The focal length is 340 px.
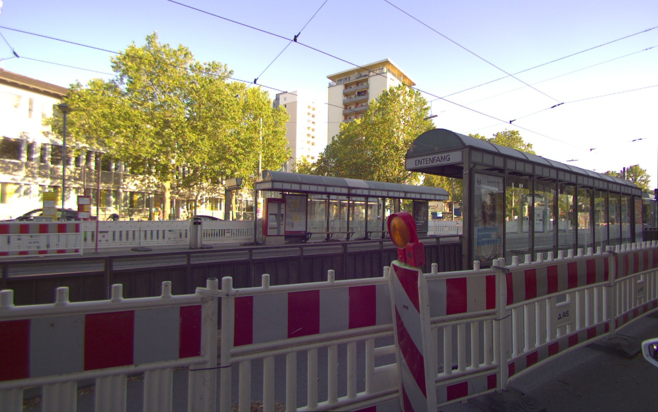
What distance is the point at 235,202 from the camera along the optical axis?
5295cm

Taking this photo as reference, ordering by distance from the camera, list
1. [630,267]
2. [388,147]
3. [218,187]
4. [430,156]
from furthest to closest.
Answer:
[218,187] > [388,147] > [430,156] > [630,267]

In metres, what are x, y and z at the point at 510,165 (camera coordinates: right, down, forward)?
(4.03, -0.92, 7.59)

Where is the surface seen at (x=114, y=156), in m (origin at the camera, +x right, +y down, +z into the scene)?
(-19.42, -4.52, 30.20)

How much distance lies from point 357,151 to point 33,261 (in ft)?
159

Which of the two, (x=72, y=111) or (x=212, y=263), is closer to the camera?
(x=212, y=263)

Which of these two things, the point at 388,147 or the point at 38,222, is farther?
the point at 388,147

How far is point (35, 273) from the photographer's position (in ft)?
26.3

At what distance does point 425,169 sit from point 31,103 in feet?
130

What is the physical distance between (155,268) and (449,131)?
7.78 metres

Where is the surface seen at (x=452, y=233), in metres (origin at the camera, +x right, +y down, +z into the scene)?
(2.28, 0.46, 6.35)

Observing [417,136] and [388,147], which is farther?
[388,147]

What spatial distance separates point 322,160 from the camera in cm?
5578

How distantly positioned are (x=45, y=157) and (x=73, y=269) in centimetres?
3069

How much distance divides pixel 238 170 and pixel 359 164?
1830cm

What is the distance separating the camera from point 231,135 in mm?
37919

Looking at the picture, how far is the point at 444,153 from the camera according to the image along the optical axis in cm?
685

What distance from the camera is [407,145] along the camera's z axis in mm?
7707

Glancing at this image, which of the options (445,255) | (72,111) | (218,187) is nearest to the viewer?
(445,255)

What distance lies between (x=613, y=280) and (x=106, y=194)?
1692 inches

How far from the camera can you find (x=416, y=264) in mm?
5791

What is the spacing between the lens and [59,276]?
755cm

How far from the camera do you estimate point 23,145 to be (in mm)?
30041
